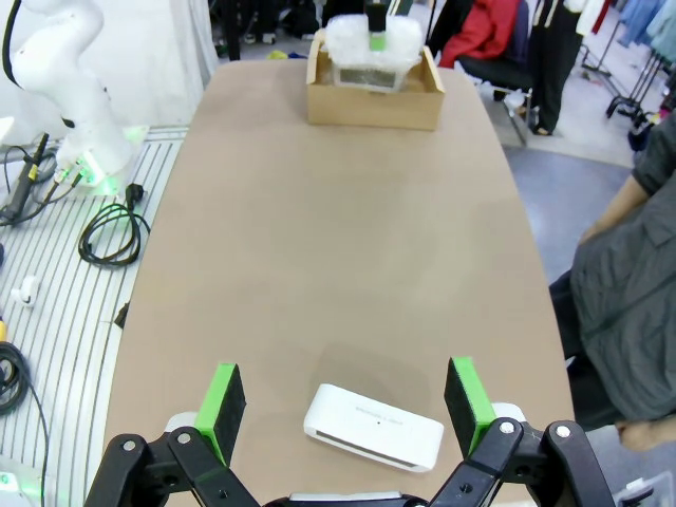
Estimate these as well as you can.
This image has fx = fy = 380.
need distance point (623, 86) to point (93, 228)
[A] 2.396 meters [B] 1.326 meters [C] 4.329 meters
C
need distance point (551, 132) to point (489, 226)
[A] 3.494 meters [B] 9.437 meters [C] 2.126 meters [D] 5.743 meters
C
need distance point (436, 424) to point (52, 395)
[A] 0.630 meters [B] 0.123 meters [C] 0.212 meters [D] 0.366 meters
A
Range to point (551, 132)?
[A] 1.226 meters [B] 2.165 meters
B
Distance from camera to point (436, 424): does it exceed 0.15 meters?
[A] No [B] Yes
B
